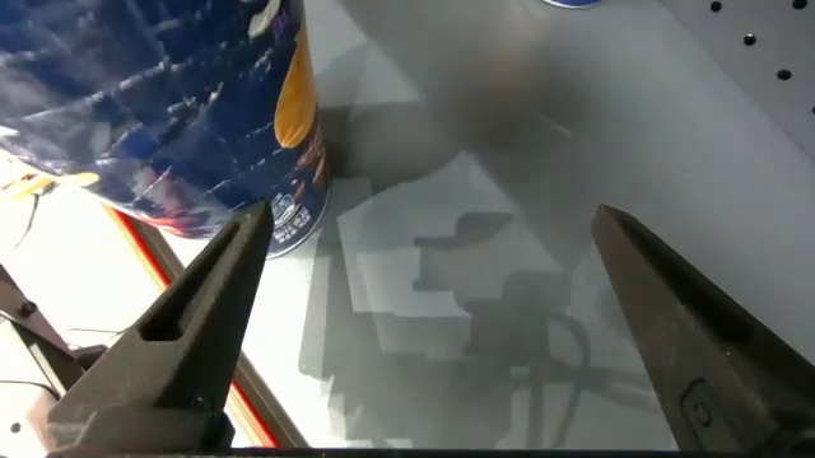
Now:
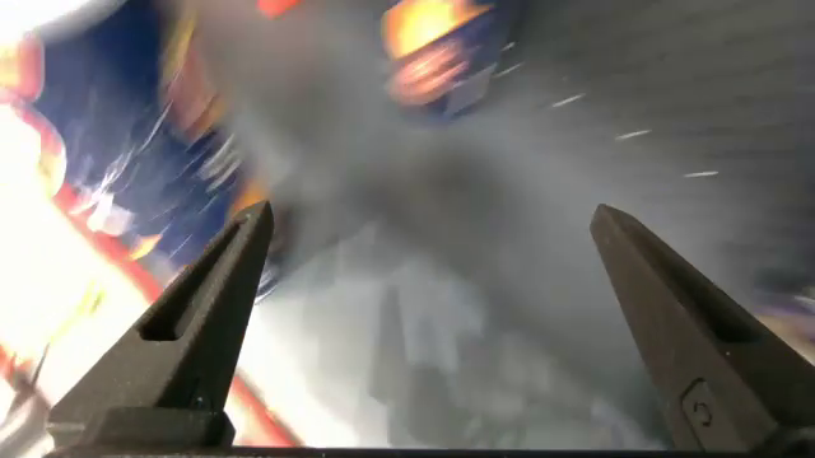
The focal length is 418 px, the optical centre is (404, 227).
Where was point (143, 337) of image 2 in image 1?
on the gripper
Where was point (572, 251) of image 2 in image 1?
[735, 232]
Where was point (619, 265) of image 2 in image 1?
on the gripper
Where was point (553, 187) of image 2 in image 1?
[733, 132]
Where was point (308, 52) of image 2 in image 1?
out of view
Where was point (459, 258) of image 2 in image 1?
[577, 208]
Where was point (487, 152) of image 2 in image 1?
[650, 54]
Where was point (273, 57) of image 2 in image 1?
out of view
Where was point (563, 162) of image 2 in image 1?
[770, 96]
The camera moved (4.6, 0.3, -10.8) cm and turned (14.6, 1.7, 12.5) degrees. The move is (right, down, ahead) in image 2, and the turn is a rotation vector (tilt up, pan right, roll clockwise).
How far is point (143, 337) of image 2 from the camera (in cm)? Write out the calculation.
In image 1: it moves with the camera, so can't triangulate
Depth by eye ≈ 7.4 cm
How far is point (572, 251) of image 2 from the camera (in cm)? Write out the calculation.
In image 1: (735, 232)
Lens distortion: small
Corrected for the turn = (735, 232) rotated by (-14.6, -1.7, -12.5) degrees = (724, 268)
Shift in x = 724 - 572 = 152 px
Pixels from centre = 724 - 404 = 320 px
Depth = (focal length * move right - pixels from centre * move ahead) / shift = (418 * 4.6 - 320 * (-10.8)) / 152 = (1922.8 - (-3456)) / 152 = 5378.8 / 152 = 35.4 cm
